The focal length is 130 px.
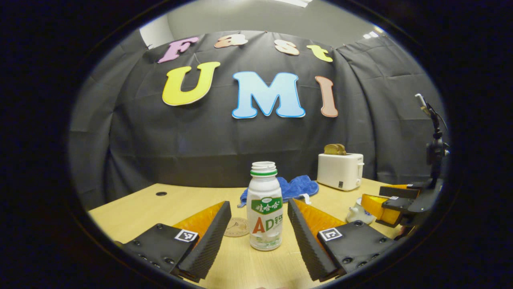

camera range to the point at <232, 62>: 552 mm
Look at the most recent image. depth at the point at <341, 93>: 586 mm
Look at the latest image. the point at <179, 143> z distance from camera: 548 mm
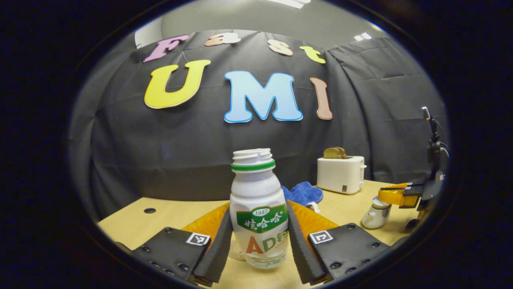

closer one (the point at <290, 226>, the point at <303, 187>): the point at <290, 226>
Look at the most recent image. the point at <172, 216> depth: 349 mm
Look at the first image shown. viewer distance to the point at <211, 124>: 556 mm
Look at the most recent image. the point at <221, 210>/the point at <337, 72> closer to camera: the point at <221, 210>
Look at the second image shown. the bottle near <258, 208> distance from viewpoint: 87 mm
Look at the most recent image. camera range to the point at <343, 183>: 421 mm
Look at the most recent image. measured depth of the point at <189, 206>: 445 mm
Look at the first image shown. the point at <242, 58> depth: 556 mm
